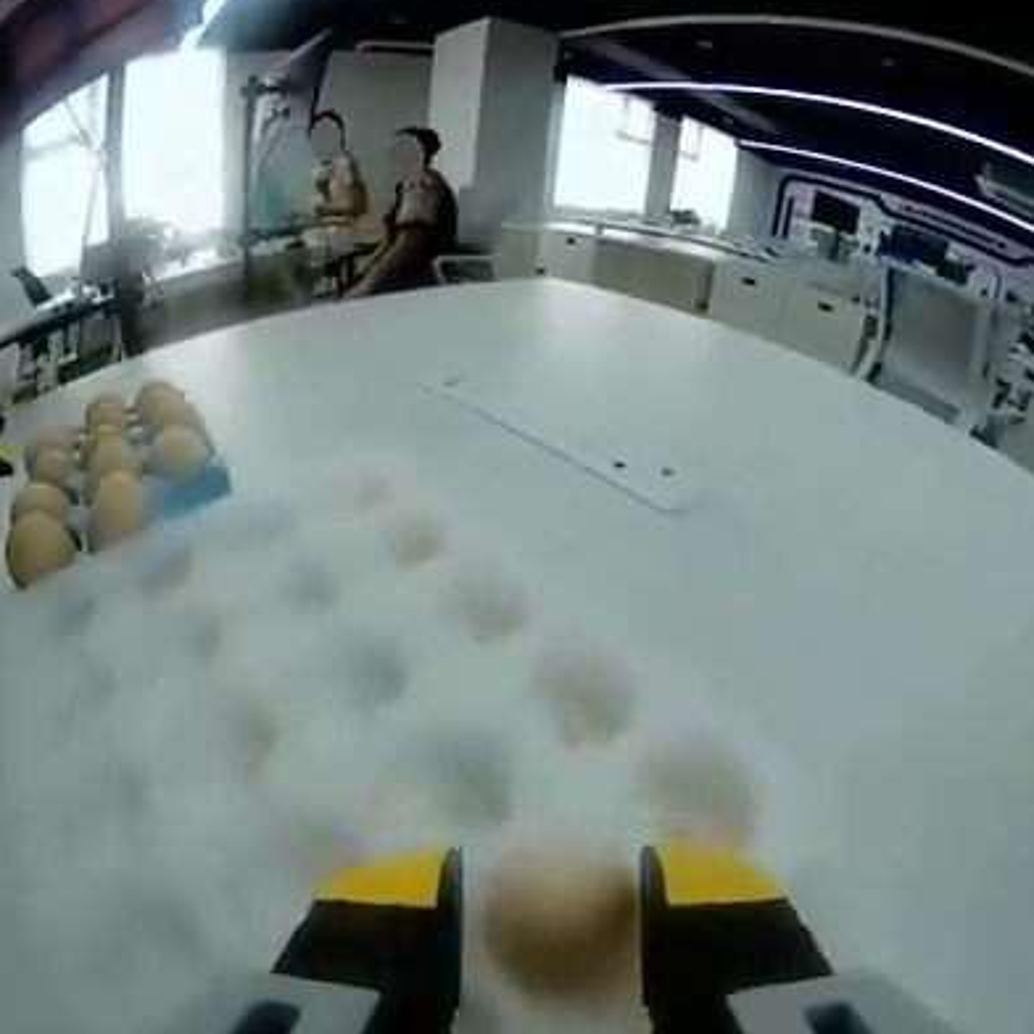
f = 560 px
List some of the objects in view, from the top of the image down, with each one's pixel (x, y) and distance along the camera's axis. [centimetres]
black computer monitor: [826, 209]; 396.2 cm
black computer monitor: [906, 243]; 361.9 cm
white cabinet: [563, 254]; 290.3 cm
white office chair: [452, 267]; 198.3 cm
white cabinet: [673, 275]; 307.6 cm
white cabinet: [747, 296]; 224.7 cm
white cabinet: [829, 328]; 202.0 cm
white office chair: [932, 354]; 132.1 cm
white egg tray: [249, 700]; 16.5 cm

